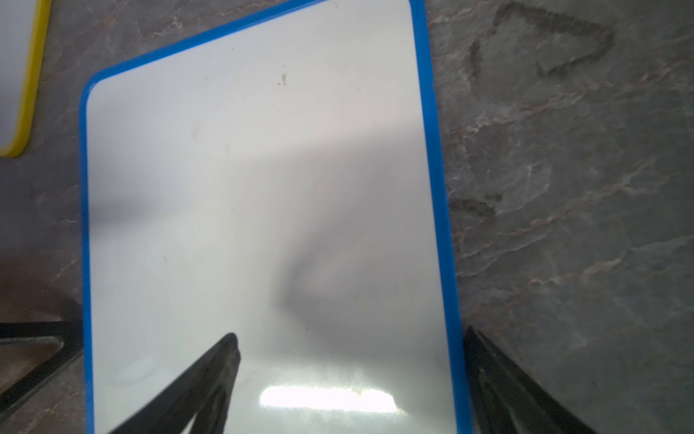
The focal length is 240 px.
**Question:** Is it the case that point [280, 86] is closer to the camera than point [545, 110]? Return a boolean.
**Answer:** false

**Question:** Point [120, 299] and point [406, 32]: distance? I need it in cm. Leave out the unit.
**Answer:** 20.7

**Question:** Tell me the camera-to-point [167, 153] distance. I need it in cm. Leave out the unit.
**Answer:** 14.0

